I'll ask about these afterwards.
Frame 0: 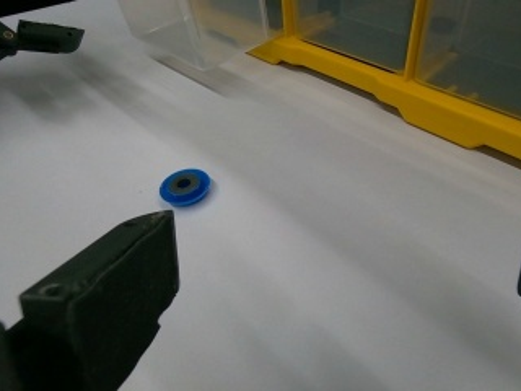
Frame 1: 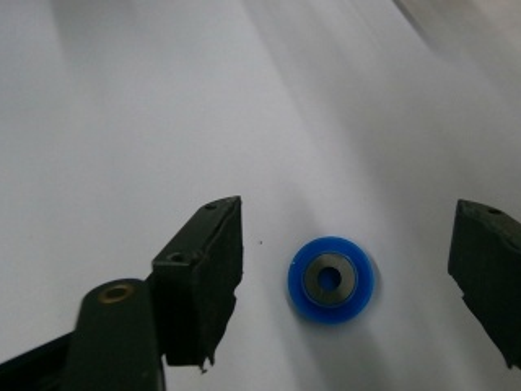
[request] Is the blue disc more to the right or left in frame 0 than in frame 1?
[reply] left
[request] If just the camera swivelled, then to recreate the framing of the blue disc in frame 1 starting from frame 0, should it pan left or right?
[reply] left
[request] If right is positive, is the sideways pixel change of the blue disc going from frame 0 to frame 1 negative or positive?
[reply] positive
